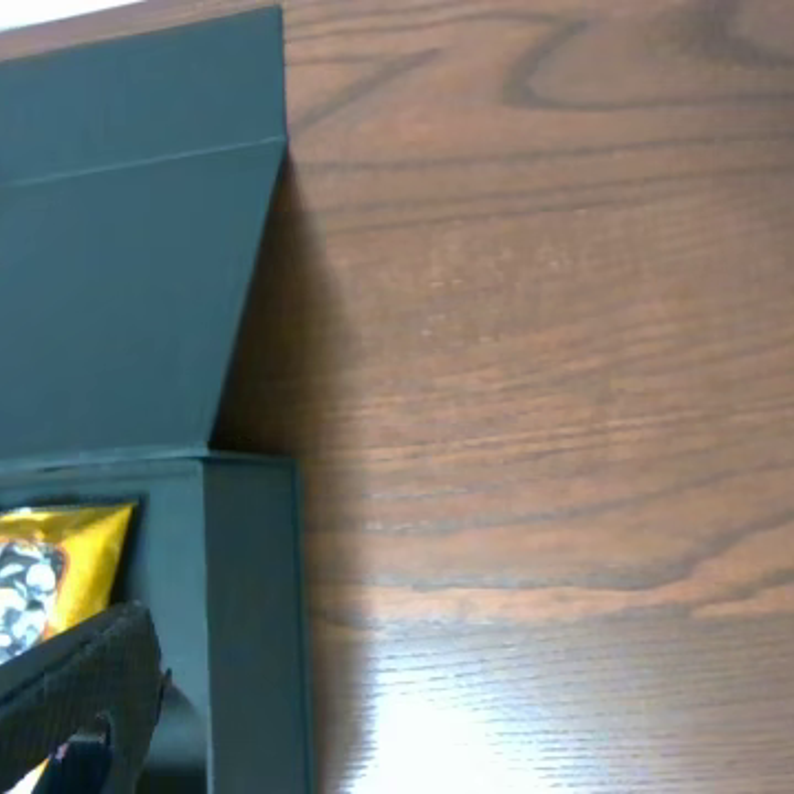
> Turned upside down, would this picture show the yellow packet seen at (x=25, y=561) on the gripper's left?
no
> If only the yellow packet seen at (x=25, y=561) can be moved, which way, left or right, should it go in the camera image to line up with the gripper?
right
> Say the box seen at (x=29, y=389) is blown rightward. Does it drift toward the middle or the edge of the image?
the middle
